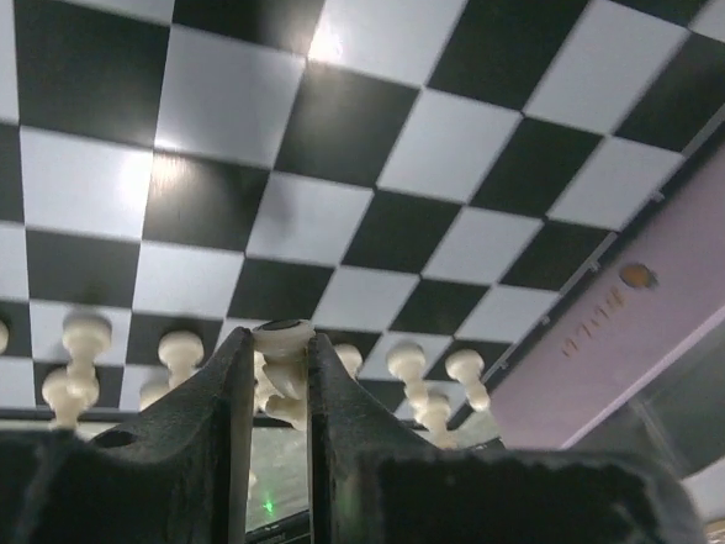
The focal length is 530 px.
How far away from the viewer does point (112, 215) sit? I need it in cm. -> Its depth is about 14.3 cm.
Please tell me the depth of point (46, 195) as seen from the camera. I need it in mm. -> About 134 mm.
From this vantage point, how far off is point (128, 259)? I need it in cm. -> About 15.6 cm.
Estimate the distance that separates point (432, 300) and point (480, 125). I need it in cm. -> That's roughly 7.3 cm.
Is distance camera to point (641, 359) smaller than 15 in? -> yes
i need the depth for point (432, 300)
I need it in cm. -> 20.3 cm, roughly.
